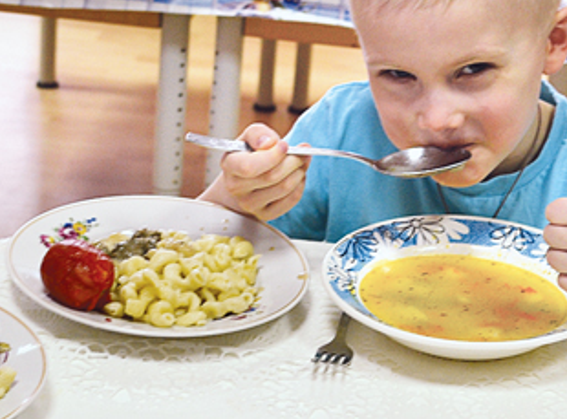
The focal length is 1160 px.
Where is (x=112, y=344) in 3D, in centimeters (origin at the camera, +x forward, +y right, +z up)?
(88, -13, -10)

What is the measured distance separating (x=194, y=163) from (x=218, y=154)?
1069 millimetres

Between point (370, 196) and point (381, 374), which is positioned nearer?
point (381, 374)

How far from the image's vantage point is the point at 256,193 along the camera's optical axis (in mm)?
1051

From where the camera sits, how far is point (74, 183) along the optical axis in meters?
2.71

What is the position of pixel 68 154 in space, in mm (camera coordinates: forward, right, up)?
(2855, -518, 134)

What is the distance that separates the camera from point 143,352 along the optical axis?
0.88 metres

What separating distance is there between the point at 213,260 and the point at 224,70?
0.80 m

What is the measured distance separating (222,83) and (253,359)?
91cm

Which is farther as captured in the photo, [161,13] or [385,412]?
[161,13]

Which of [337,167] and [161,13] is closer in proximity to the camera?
[337,167]

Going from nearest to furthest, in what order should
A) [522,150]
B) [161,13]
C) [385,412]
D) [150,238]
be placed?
1. [385,412]
2. [150,238]
3. [522,150]
4. [161,13]

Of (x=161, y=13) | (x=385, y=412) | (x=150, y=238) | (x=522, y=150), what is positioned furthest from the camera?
(x=161, y=13)

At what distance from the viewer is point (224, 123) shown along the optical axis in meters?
1.74

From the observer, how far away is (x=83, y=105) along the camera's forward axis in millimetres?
3144

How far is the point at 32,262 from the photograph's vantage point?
954mm

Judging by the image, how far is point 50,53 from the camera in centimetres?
318

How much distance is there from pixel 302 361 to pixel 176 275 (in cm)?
13

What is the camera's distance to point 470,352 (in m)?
0.84

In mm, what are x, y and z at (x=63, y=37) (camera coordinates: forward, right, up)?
(3591, -672, 527)

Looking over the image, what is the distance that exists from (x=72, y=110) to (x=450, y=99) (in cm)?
223

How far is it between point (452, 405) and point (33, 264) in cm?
36

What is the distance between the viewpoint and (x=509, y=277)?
990 mm
